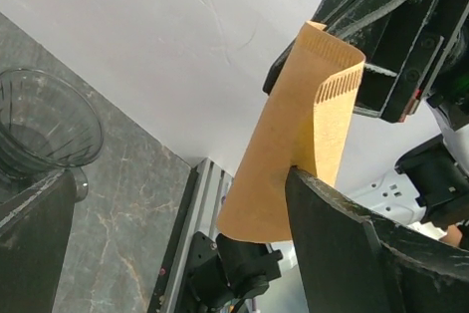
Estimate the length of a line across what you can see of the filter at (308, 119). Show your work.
Real span ≈ 8.8 cm
Opposite edges: (258, 242), (342, 40)
Apparent span = √((342 − 258)² + (242 − 40)²) = 219 px
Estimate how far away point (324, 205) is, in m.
0.108
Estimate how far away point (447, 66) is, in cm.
30.4
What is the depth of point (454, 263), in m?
0.069
